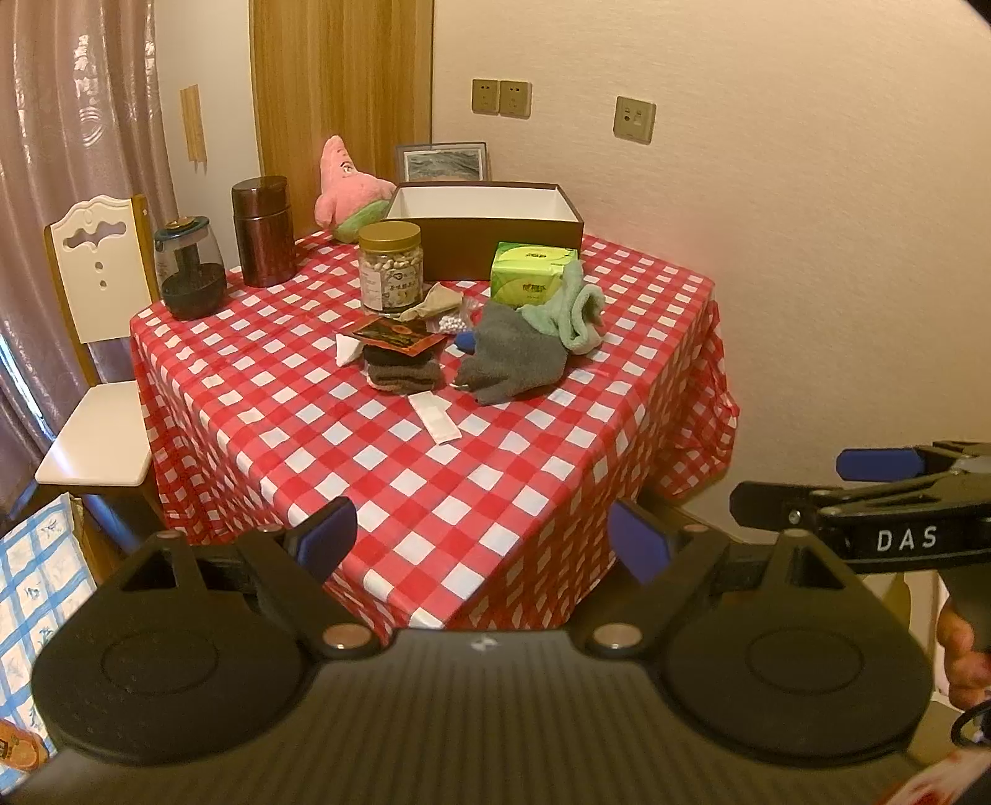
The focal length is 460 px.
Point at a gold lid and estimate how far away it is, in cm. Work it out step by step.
Pixel: (390, 236)
Opposite edges: (358, 238), (420, 235)
Apparent span = sqrt((420 - 358)^2 + (238 - 235)^2) = 62 px
True span ≈ 9.0 cm
Distance from the camera = focal length * true span / apparent span = 460 * 9.0 / 62 = 66.8 cm
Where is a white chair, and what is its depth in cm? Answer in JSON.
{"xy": [108, 304], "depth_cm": 92.9}
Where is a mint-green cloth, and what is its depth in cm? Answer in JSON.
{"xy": [573, 313], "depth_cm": 58.3}
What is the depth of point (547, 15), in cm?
75.7
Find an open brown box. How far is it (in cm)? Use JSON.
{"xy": [490, 226], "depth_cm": 73.5}
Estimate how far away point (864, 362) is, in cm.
70.6
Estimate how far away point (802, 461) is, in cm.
90.0
